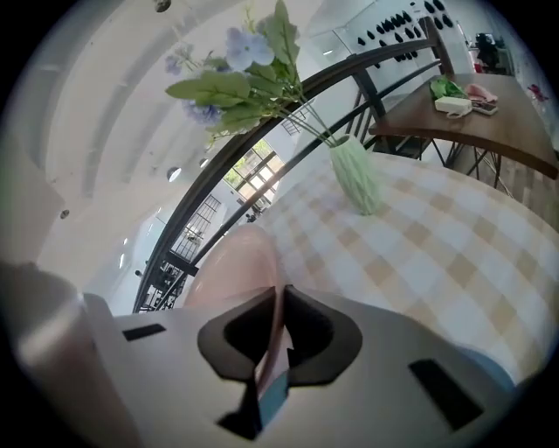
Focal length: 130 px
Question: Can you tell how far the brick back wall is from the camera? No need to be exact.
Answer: Brick back wall not found.

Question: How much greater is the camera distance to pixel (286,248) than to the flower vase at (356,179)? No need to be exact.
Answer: 13 cm.

